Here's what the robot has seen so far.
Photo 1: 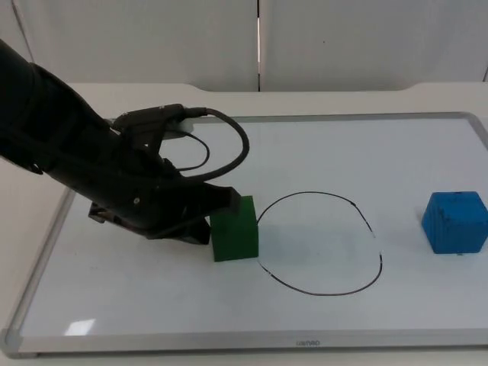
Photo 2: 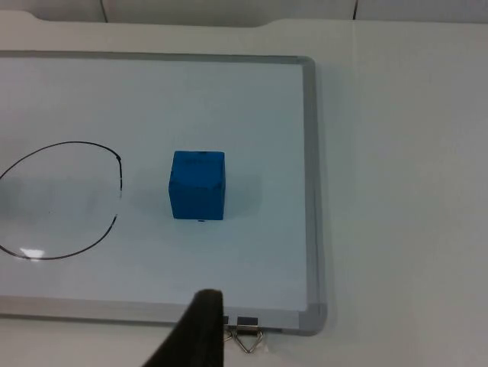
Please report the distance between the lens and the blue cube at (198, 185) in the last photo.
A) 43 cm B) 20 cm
A)
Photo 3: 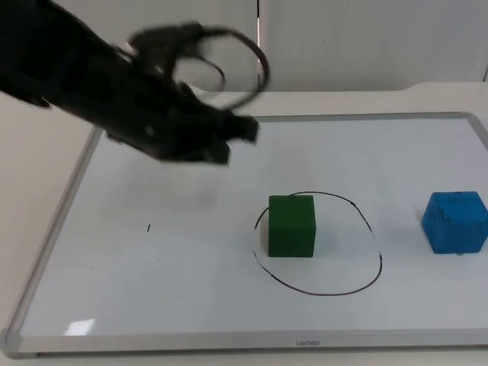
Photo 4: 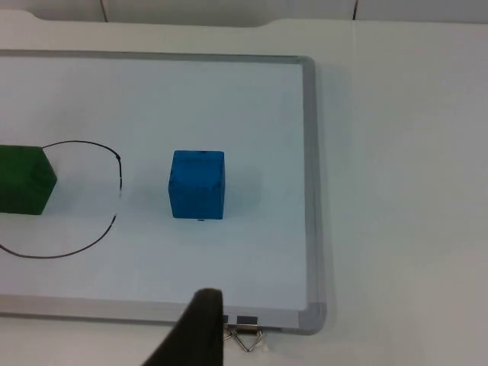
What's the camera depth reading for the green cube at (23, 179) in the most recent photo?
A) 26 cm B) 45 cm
B)
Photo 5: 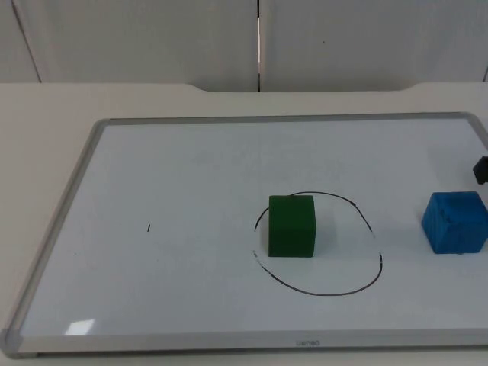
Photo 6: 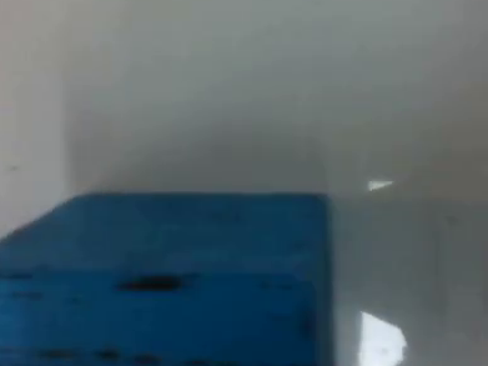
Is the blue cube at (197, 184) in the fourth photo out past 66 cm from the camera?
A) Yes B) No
B)
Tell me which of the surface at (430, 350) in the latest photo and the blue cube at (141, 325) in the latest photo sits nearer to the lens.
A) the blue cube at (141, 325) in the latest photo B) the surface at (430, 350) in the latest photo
A)
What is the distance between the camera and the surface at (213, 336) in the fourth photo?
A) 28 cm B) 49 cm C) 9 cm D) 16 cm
C)
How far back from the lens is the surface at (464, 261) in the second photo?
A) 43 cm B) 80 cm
A)
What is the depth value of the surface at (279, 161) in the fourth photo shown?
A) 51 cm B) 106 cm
A)
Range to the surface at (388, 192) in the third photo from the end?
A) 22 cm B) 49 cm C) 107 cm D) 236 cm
B)
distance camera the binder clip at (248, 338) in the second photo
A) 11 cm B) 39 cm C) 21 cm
B)
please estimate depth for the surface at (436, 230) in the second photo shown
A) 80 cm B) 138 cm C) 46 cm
C)
